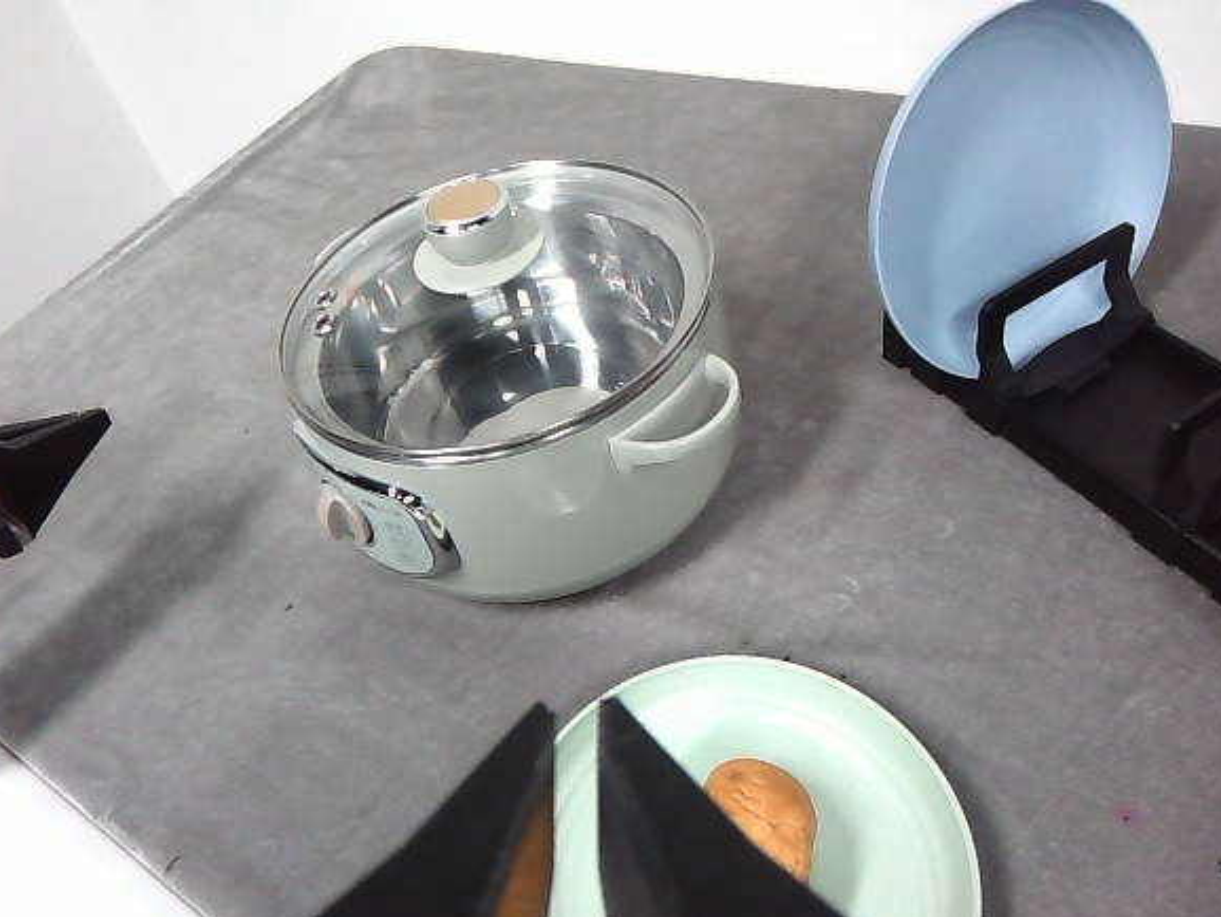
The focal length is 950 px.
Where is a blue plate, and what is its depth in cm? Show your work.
Pixel: (1027, 146)
Opposite edges: (874, 269), (1161, 78)
Size in pixels = sqrt((1161 - 874)^2 + (269 - 78)^2) = 345 px
Physical size ≈ 19.5 cm
Distance from the camera = focal length * physical size / size in pixels = 950 * 19.5 / 345 = 53.7 cm
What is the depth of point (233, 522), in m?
0.644
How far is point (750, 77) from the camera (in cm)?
88.0
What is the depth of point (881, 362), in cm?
61.2
